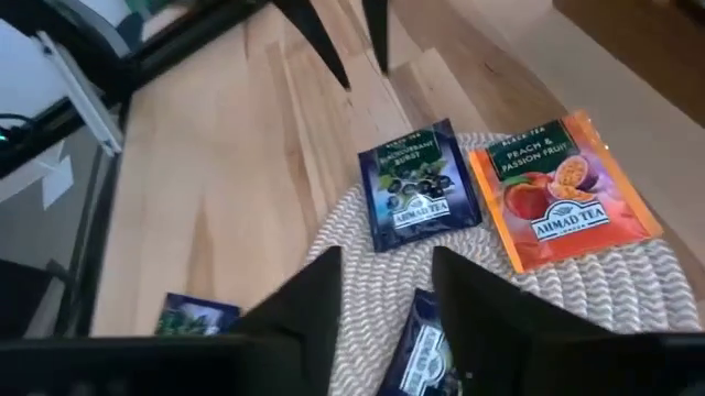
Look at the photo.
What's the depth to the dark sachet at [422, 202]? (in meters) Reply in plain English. The photo places the dark sachet at [422, 202] at a depth of 0.214 m.
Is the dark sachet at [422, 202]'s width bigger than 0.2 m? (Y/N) N
